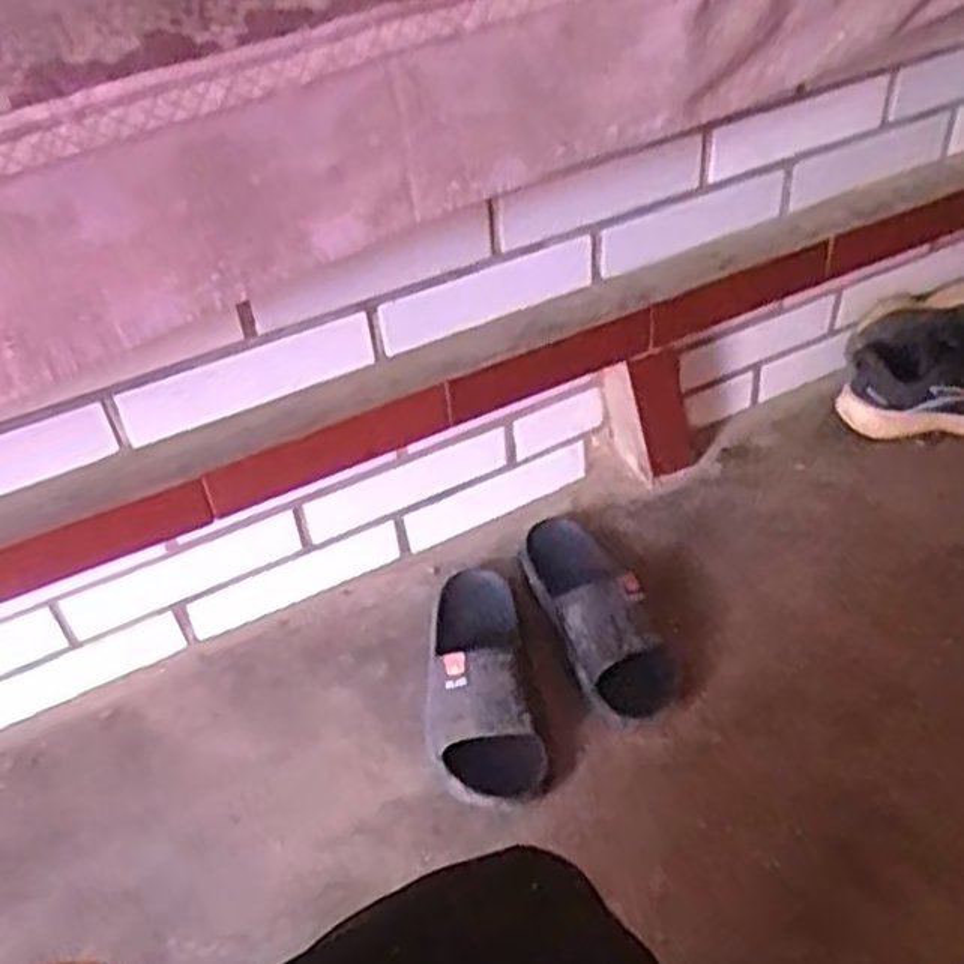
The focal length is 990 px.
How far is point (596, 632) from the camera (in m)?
0.980
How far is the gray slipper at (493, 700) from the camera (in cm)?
96.8
